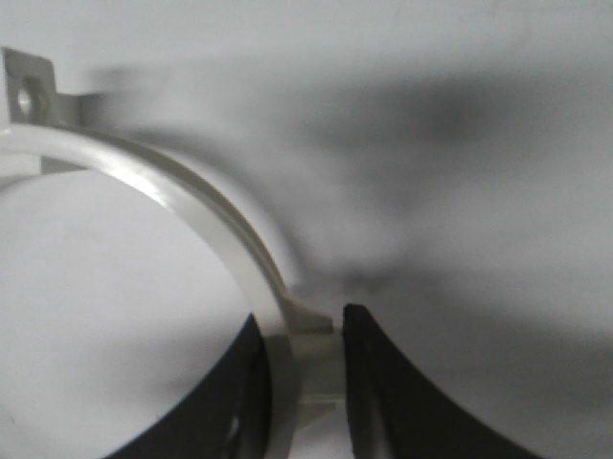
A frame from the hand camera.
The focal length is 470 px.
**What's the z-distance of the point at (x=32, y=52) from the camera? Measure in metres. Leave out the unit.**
0.134

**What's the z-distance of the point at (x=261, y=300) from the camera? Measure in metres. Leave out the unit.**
0.097

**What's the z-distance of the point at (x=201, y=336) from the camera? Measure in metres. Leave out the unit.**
0.144

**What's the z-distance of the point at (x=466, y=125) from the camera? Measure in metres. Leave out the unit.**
0.133

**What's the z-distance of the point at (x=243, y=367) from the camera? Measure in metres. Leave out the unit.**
0.085

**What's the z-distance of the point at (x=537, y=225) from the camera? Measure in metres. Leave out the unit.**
0.136

